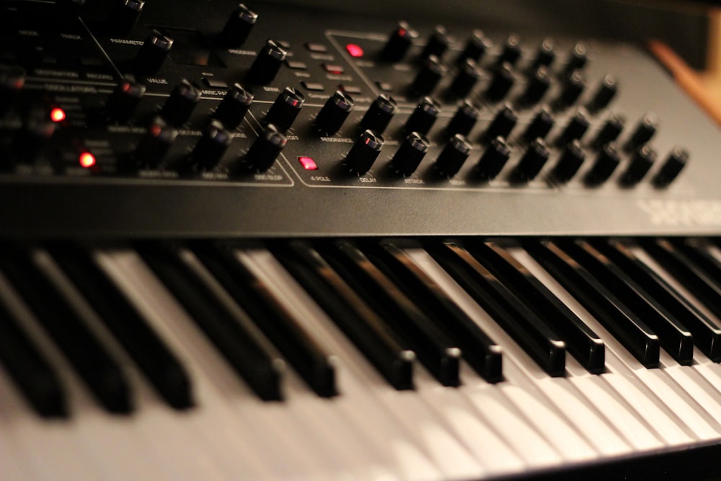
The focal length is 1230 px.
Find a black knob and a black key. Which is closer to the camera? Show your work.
Black knob: at (155, 143), depth ≈ 44.7 cm
Black key: at (126, 325), depth ≈ 39.6 cm
Compare the depths: 39.6 < 44.7
Closer to the camera: black key
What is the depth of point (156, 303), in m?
0.42
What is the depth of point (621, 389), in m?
0.48
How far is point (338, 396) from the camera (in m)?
0.41
